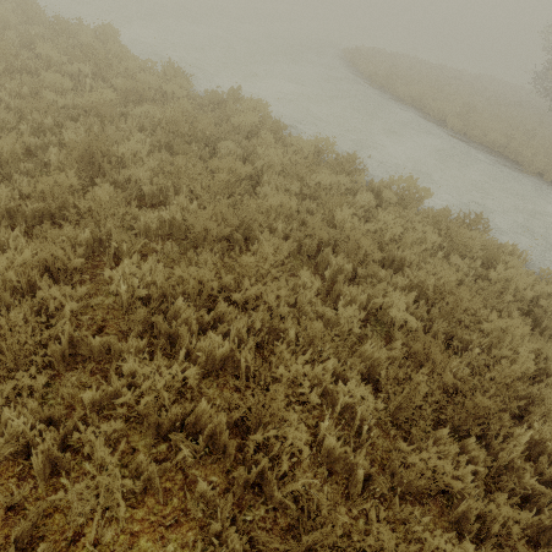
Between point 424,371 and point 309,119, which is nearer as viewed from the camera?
point 424,371

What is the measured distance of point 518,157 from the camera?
13.5 meters

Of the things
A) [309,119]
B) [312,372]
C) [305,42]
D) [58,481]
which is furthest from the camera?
[305,42]

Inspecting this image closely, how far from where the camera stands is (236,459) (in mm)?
3241

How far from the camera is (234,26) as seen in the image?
20.6 metres

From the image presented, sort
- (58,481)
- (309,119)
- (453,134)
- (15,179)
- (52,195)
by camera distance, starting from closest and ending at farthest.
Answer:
(58,481) < (52,195) < (15,179) < (309,119) < (453,134)

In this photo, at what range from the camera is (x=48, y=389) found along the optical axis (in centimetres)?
307

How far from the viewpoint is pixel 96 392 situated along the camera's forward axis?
10.9ft

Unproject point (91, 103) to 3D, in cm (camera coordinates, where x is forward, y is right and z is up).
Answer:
(615, -297, 279)

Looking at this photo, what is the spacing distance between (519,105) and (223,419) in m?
28.0

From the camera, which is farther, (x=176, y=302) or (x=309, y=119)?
(x=309, y=119)

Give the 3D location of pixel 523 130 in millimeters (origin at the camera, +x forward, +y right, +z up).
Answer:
(15821, 10464, 6188)

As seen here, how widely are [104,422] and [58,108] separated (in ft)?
19.0

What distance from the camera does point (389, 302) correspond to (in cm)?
473

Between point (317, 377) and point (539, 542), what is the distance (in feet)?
7.32

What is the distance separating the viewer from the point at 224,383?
371cm

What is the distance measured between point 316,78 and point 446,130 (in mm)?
5669

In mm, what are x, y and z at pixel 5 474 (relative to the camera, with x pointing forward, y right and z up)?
(2765, -1786, -1296)

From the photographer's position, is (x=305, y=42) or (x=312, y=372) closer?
(x=312, y=372)

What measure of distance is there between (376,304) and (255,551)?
9.48ft

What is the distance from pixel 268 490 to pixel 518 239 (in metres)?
7.99

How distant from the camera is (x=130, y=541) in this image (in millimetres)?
2686

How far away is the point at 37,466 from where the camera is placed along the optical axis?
104 inches
